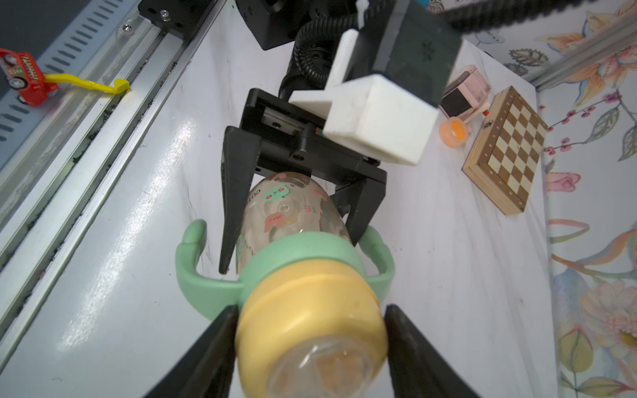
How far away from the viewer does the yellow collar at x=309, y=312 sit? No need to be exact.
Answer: 7 cm.
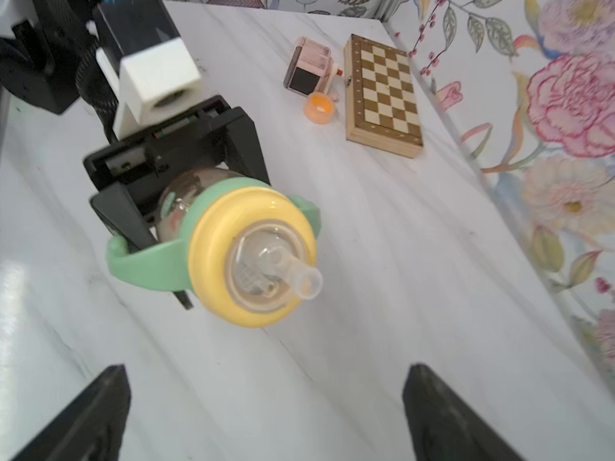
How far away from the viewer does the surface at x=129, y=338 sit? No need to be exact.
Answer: 33 cm.
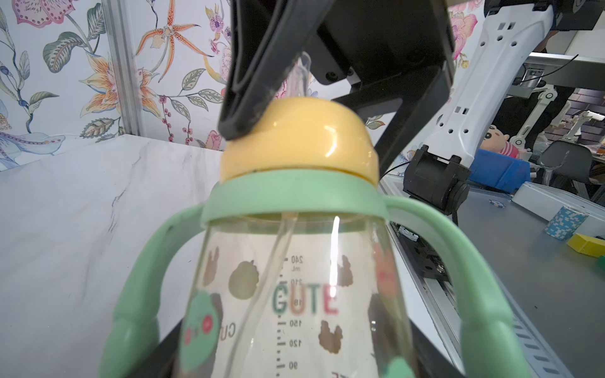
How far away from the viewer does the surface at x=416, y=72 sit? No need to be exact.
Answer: 10 cm.
